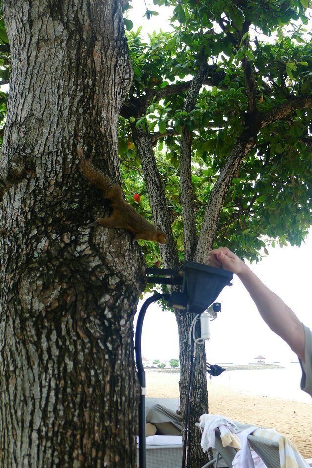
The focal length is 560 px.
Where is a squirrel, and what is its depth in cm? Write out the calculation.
Position in the image: (120, 207)
Endpoints: (80, 161), (159, 243)
Span in the image = sqrt((159 - 80)^2 + (243 - 161)^2) = 114 px
True span: about 41.0 cm
Distance from the camera = focal length * true span / span in the image = 560 * 41.0 / 114 = 201.4 cm
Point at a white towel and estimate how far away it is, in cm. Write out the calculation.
Position in the image: (211, 427)
Endpoints: (199, 426), (237, 431)
Span in the image = sqrt((237 - 199)^2 + (431 - 426)^2) = 38 px
True span: about 26.4 cm
Distance from the camera = focal length * true span / span in the image = 560 * 26.4 / 38 = 389.1 cm
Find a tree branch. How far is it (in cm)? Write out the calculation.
Position in the image: (187, 165)
Endpoints: (185, 258), (201, 55)
Span in the image = sqrt((201 - 185)^2 + (258 - 55)^2) = 204 px
True span: about 160.4 cm
Distance from the camera = focal length * true span / span in the image = 560 * 160.4 / 204 = 440.3 cm
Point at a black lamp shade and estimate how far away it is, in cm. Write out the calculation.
Position in the image: (203, 284)
Endpoints: (187, 310), (214, 267)
Span in the image = sqrt((214 - 187)^2 + (310 - 267)^2) = 51 px
True span: about 17.5 cm
Distance from the camera = focal length * true span / span in the image = 560 * 17.5 / 51 = 192.2 cm
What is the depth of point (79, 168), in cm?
204.4
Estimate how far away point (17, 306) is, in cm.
185.2
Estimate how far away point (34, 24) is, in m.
2.27
